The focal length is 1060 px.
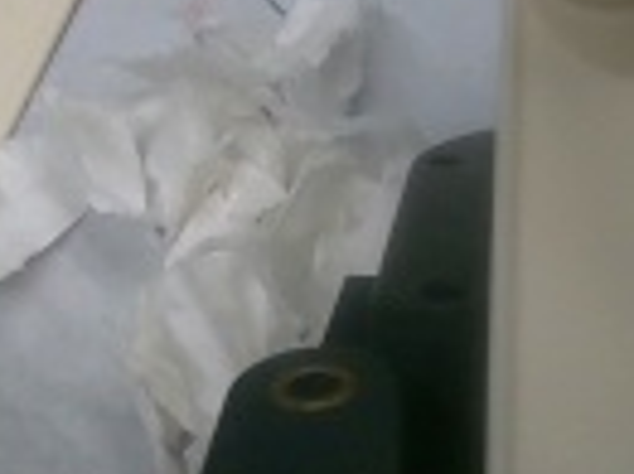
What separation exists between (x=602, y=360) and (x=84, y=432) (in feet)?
0.369

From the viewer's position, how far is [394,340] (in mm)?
82

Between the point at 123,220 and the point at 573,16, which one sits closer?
the point at 573,16

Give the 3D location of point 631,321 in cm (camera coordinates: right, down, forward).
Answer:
(2.4, 0.6, 7.7)

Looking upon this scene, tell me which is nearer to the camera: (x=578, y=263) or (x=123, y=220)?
(x=578, y=263)

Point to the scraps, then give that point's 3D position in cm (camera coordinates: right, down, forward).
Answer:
(210, 195), at (-1.6, -0.7, 17.7)

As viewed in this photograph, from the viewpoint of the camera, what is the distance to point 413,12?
20.6cm

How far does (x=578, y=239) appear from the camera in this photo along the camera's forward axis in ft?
0.271

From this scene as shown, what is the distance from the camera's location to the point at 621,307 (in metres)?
0.078

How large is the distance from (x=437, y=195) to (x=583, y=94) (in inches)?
0.64

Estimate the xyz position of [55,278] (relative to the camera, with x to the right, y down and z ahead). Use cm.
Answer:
(-4.1, 0.7, 18.7)

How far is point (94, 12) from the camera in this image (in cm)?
21.9

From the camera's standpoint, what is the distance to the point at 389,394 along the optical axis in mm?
73

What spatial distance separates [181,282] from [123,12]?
85 millimetres

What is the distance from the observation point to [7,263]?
190mm

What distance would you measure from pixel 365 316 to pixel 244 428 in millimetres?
18

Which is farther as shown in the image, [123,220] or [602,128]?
[123,220]

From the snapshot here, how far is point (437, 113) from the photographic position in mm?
191
